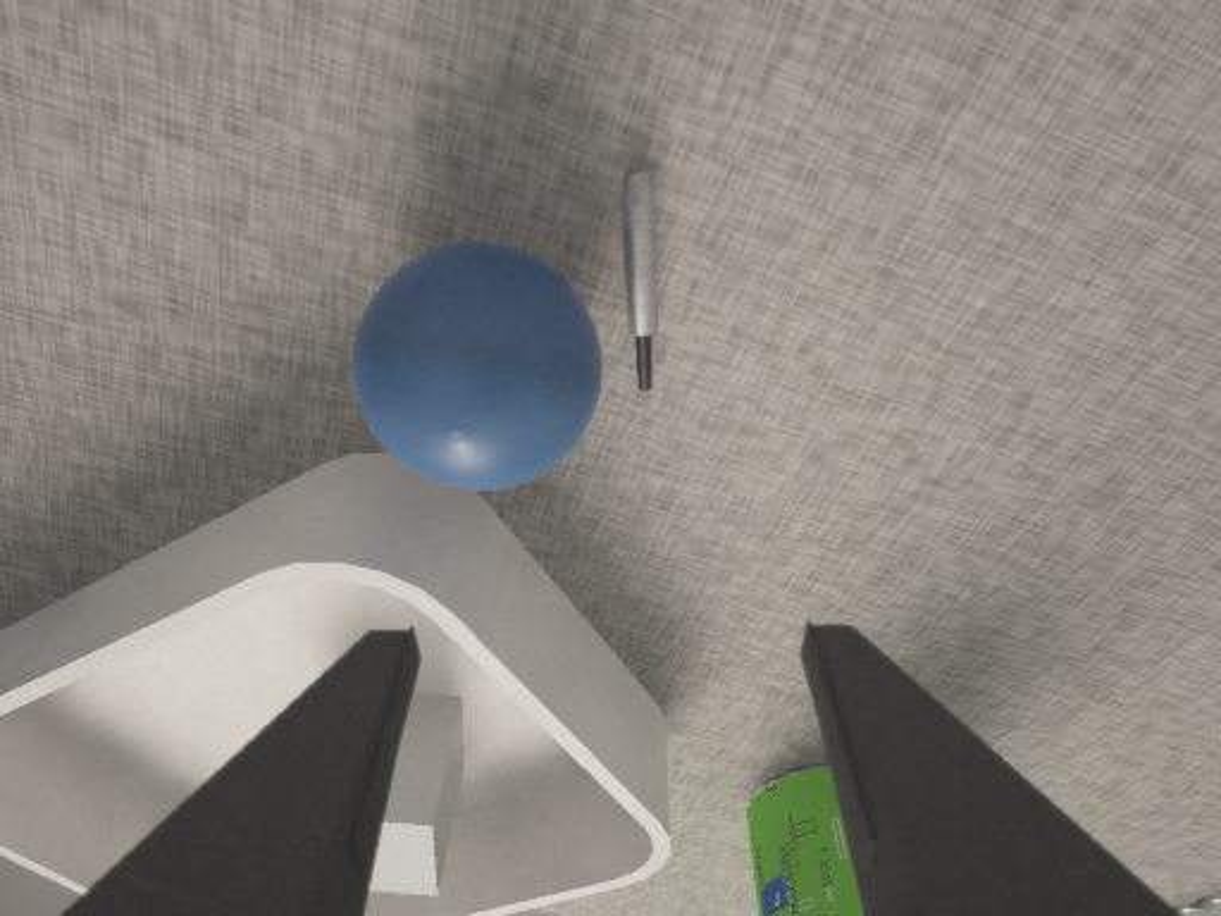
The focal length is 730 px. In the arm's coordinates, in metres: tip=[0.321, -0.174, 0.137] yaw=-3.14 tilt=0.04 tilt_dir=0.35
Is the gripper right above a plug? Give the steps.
Plug: at (640, 265)
Where the gripper would land: (624, 294)
Offset right in the image ~ 0.004 m
Offset up in the image ~ 0.011 m
Image right, in the arm's axes = (cos(yaw), sin(yaw)) = (cos(-3.14), sin(-3.14)) = (-1.000, -0.002)
Image up, in the arm's axes = (-sin(yaw), cos(yaw)) = (0.002, -1.000)
Move = offset right * image right + offset up * image up = 0.004 * (-1.000, -0.002) + 0.011 * (0.002, -1.000) = (-0.004, -0.011) m
New position = tip + move = (0.321, -0.174) + (-0.004, -0.011) = (0.317, -0.185) m
Distance to move = sqrt((-0.004)**2 + (-0.011)**2) = 0.012 m
Lined up (within 0.02 m)? 0.012 < 0.02, so yes
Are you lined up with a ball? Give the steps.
Ball: at (478, 366)
Where the gripper would land: (624, 294)
Offset right in the image ~ -0.028 m
Offset up in the image ~ 0.008 m (as if seen from straight overhead; perspective puts the point's pixel below the landing spot)
Image right, in the arm's axes = (cos(yaw), sin(yaw)) = (cos(-3.14), sin(-3.14)) = (-1.000, -0.002)
Image up, in the arm's axes = (-sin(yaw), cos(yaw)) = (0.002, -1.000)
Move = offset right * image right + offset up * image up = -0.028 * (-1.000, -0.002) + 0.008 * (0.002, -1.000) = (0.028, -0.008) m
New position = tip + move = (0.321, -0.174) + (0.028, -0.008) = (0.349, -0.182) m
Distance to move = sqrt(0.028**2 + (-0.008)**2) = 0.029 m
Lined up (within 0.02 m)? 0.029 >= 0.02, so no
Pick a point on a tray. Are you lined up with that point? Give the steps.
Tray: at (263, 652)
Where the gripper would land: (624, 294)
Offset right in the image ~ -0.133 m
Offset up in the image ~ -0.141 m
Image right, in the arm's axes = (cos(yaw), sin(yaw)) = (cos(-3.14), sin(-3.14)) = (-1.000, -0.002)
Image up, in the arm's axes = (-sin(yaw), cos(yaw)) = (0.002, -1.000)
Move = offset right * image right + offset up * image up = -0.133 * (-1.000, -0.002) + (-0.141) * (0.002, -1.000) = (0.133, 0.141) m
New position = tip + move = (0.321, -0.174) + (0.133, 0.141) = (0.454, -0.033) m
Distance to move = sqrt(0.133**2 + 0.141**2) = 0.194 m
Lined up (within 0.02 m)? 0.194 >= 0.02, so no
